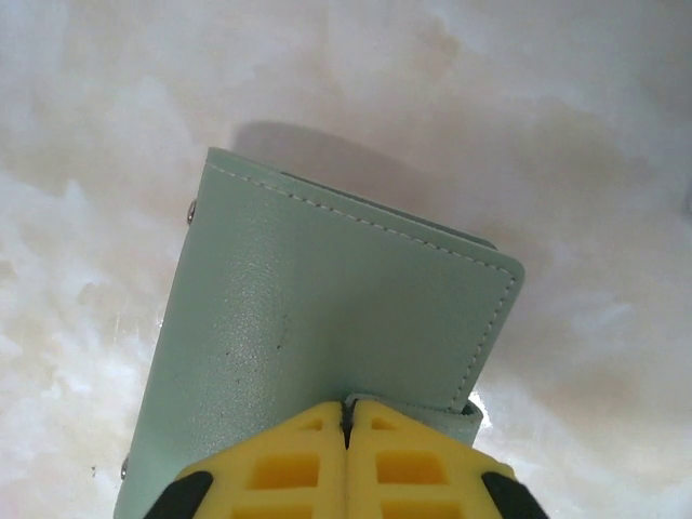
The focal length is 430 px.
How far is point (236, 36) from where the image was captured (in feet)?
0.333

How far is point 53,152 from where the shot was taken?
0.360 feet

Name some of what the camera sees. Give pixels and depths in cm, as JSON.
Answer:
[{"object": "card holder", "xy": [325, 303], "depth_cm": 9.5}]

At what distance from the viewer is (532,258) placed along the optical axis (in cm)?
10.8

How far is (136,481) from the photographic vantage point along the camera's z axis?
10.9cm

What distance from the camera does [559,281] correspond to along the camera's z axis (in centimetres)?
10.9

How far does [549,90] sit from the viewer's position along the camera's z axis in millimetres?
100

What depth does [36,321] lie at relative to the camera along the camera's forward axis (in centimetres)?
12.0

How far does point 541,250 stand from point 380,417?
2.36 inches

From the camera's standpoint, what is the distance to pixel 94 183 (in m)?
0.111

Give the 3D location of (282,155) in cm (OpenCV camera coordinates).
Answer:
(-1.6, -2.7, 10.7)

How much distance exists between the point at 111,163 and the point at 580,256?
0.122m

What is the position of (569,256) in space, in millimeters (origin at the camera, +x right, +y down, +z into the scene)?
(57, -2, 107)

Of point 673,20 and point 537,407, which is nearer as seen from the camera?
point 673,20

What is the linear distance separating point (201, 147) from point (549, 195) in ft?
0.288

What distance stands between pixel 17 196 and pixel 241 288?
0.071 m
